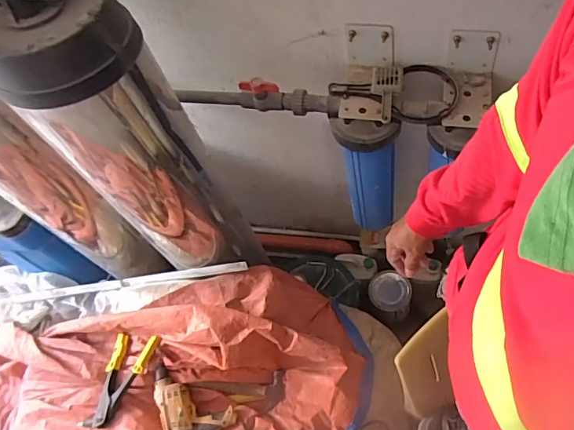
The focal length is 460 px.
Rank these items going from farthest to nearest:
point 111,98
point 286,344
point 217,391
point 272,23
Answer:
1. point 217,391
2. point 286,344
3. point 272,23
4. point 111,98

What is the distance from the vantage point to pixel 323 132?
1.44 meters

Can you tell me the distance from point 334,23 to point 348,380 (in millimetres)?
927

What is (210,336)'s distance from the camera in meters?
1.28

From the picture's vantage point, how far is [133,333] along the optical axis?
4.776ft

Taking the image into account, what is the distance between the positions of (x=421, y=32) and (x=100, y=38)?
0.65 meters

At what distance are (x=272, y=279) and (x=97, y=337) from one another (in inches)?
22.51

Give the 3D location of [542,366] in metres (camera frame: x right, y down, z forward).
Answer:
(0.160, 0.095, 0.262)

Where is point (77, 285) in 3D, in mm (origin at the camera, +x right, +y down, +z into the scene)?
(-653, 226, 1634)

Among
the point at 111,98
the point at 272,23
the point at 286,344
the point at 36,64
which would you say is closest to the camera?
the point at 36,64

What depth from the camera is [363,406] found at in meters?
1.28

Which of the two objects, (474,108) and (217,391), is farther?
(217,391)

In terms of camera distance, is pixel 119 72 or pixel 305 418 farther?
pixel 305 418

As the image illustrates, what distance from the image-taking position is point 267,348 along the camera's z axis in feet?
4.17

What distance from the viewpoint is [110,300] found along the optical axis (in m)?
1.53

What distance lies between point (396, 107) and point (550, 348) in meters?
0.88

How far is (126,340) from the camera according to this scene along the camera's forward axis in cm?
147.5

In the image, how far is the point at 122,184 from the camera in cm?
121.1

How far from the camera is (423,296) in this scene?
1749 mm

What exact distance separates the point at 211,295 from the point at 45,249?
549 mm

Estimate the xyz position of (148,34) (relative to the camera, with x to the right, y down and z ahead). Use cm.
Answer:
(-33.7, -45.6, 124.7)

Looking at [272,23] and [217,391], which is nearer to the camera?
[272,23]

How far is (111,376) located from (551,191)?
144.5 cm
